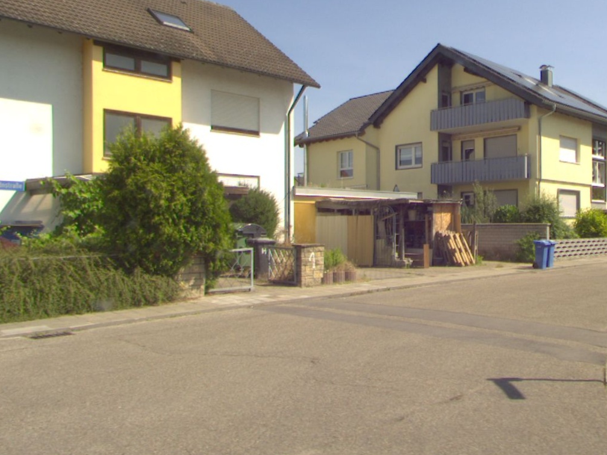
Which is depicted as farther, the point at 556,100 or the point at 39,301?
the point at 556,100

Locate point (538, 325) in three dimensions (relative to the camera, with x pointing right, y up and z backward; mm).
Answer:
(3530, -1439, -8491)

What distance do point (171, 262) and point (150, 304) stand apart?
2.91 feet

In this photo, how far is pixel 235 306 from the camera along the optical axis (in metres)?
11.8

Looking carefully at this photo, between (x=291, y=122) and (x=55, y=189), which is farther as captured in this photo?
(x=291, y=122)

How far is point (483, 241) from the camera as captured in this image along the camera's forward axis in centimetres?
2444

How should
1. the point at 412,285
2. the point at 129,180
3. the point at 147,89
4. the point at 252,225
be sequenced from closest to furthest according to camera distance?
the point at 129,180
the point at 412,285
the point at 252,225
the point at 147,89

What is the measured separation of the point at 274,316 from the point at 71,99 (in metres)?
11.3

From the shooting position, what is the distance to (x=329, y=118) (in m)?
41.2

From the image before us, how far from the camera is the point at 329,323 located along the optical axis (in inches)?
372

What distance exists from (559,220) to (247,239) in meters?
13.8

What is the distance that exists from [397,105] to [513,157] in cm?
875

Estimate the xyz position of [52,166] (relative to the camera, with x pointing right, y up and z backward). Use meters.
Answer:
(-6.95, 1.67, -18.12)

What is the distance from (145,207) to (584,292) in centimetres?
939

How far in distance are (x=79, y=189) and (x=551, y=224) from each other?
17522mm

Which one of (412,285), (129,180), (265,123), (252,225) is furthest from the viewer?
(265,123)

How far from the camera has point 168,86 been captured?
63.3ft

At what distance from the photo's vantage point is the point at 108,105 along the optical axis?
1816 cm

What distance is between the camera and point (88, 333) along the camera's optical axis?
30.8 ft

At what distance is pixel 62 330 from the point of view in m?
9.88

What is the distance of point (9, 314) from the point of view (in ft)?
34.7

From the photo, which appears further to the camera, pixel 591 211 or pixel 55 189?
pixel 591 211

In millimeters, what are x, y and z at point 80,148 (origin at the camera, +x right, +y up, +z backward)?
(-6353, 2224, -18555)
